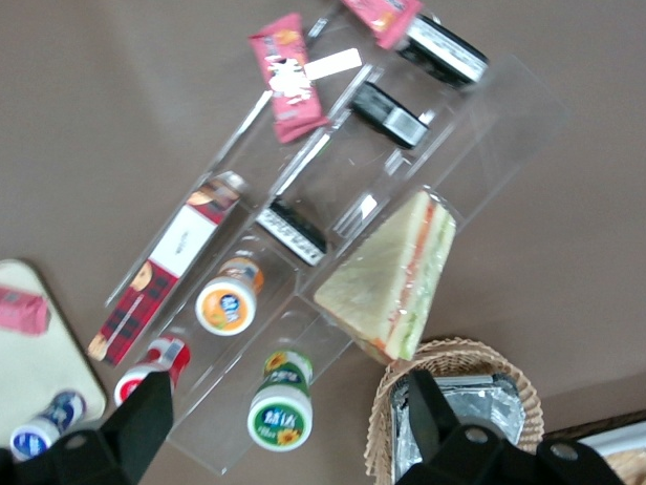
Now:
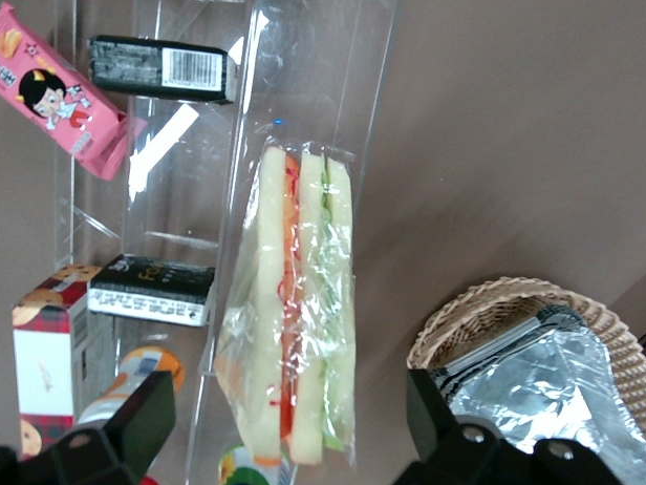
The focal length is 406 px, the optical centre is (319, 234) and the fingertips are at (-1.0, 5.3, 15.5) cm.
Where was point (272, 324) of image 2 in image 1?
[400, 282]
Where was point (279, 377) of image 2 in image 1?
[395, 309]
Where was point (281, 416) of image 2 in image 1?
[390, 328]
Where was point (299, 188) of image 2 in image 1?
[431, 222]
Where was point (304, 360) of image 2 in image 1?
[405, 308]
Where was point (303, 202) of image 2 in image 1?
[431, 230]
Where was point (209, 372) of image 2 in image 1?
[301, 295]
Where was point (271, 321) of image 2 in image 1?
[400, 281]
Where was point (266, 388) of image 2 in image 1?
[389, 311]
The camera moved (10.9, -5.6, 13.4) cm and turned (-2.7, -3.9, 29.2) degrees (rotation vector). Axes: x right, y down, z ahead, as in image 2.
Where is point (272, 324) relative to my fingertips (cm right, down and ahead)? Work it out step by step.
Match in image 1: (400, 282)
Lens distortion: small
Without the rotation = (400, 282) rotated by (2.7, 3.9, -29.2) degrees = (436, 211)
Parallax in x = 436 - 272 = 164 px
Pixels from centre = 436 - 319 = 117 px
Depth = (focal length * move right - pixels from centre * move ahead) / parallax = (406 * 10.9 - 117 * 13.4) / 164 = (4425.4 - 1567.8) / 164 = 2857.6 / 164 = 17.4 cm
Right of the camera = (x - centre x) * depth / focal length = (272 - 319) * 17.4 / 406 = -2.0 cm
Down from the camera = (y - centre y) * depth / focal length = (324 - 234) * 17.4 / 406 = 3.9 cm
From the fingertips = (right, down, depth) - fingertips = (-2.0, 3.9, 17.4) - (-1.0, 5.3, 15.5) = (-1.0, -1.4, 1.9) cm
If I closed now, would that point be between the fingertips? no
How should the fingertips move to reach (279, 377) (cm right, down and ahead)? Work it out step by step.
Match in image 1: (395, 309)
Lens distortion: small
Without the rotation = (395, 309) rotated by (2.7, 3.9, -29.2) degrees = (445, 237)
Parallax in x = 445 - 279 = 166 px
Pixels from centre = 445 - 319 = 126 px
Depth = (focal length * move right - pixels from centre * move ahead) / parallax = (406 * 10.9 - 126 * 13.4) / 166 = (4425.4 - 1688.4) / 166 = 2737 / 166 = 16.5 cm
Right of the camera = (x - centre x) * depth / focal length = (279 - 319) * 16.5 / 406 = -1.6 cm
Down from the camera = (y - centre y) * depth / focal length = (377 - 234) * 16.5 / 406 = 5.8 cm
From the fingertips = (right, down, depth) - fingertips = (-1.6, 5.8, 16.5) - (-1.0, 5.3, 15.5) = (-0.6, 0.5, 1.0) cm
If I closed now, would that point be between the fingertips? maybe
